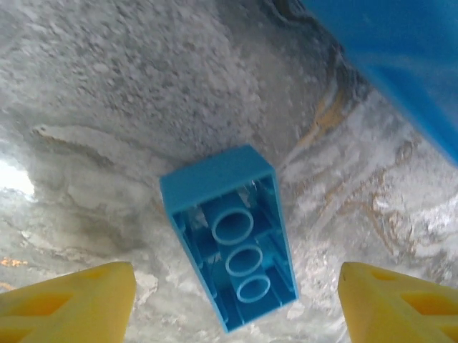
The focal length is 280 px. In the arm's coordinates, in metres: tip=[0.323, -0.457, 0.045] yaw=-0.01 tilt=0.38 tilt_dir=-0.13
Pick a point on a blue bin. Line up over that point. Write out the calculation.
Blue bin: at (401, 42)
Spot straight below the gripper: (235, 274)
Gap right in the image ≈ 0.023 m
Gap up in the image ≈ 0.071 m
Image right, in the arm's axes = (cos(yaw), sin(yaw)) = (cos(-0.01), sin(-0.01)) = (1.000, -0.010)
Image up, in the arm's axes = (-sin(yaw), cos(yaw)) = (0.010, 1.000)
Move = gap right × image right + gap up × image up = 0.023 × (1.000, -0.010) + 0.071 × (0.010, 1.000) = (0.024, 0.071) m
Target = tip + move = (0.323, -0.457) + (0.024, 0.071) = (0.347, -0.386) m
Length of the move = √(0.024² + 0.071²) = 0.075 m
Lined up already (within 0.02 m)? 0.075 ≥ 0.02, so no
